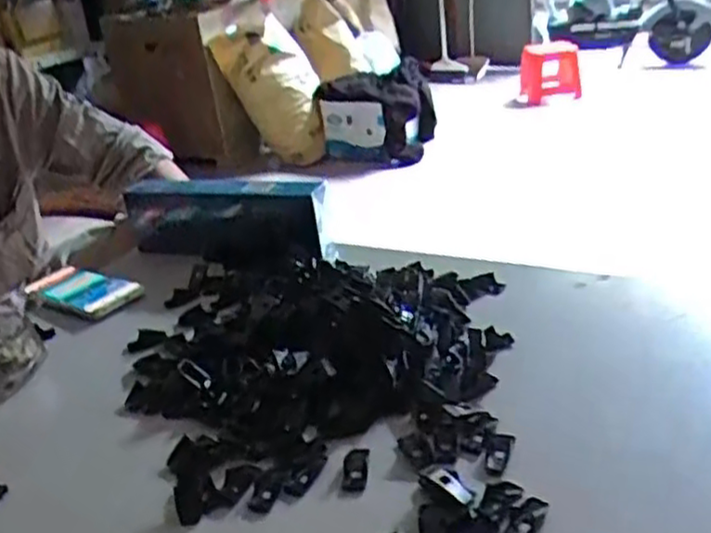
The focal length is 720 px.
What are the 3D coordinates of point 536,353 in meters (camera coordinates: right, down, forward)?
(0.168, 0.081, 0.671)

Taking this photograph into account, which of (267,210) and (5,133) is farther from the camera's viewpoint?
(5,133)

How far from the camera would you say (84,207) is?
141.8 cm

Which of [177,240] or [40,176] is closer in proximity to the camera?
[177,240]

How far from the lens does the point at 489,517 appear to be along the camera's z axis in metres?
0.49

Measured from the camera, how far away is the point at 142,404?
665 mm

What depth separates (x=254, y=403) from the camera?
0.61 metres

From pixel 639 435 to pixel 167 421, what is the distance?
0.40 meters

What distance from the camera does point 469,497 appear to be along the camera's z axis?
0.50 m

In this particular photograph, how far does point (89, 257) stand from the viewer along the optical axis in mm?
1270

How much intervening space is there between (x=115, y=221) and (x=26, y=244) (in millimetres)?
163

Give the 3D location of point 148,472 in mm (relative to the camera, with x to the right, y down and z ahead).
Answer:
(-170, 168, 592)

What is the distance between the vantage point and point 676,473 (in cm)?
56.5

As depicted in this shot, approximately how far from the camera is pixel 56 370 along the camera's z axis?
0.77m

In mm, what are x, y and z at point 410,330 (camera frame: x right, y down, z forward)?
(51, 58, 662)

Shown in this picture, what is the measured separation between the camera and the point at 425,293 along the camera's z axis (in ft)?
2.44

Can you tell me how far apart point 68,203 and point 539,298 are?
1126 mm

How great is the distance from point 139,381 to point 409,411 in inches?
10.63

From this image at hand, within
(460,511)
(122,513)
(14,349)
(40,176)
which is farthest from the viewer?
(40,176)

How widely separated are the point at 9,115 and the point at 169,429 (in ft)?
2.35

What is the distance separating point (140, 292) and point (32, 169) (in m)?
0.42

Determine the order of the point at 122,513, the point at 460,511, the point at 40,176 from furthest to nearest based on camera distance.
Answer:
the point at 40,176 → the point at 122,513 → the point at 460,511

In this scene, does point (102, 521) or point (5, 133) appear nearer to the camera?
point (102, 521)
